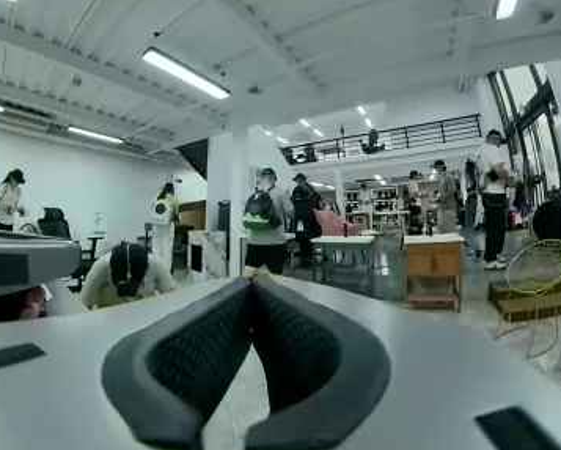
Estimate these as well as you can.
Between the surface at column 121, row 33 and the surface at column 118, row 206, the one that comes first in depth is the surface at column 121, row 33.
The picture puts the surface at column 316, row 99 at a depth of 310 centimeters.
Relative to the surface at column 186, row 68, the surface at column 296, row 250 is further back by 195 centimeters.
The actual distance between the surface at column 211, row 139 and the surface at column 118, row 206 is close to 277 centimeters.
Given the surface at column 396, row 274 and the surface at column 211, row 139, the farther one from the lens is the surface at column 211, row 139.
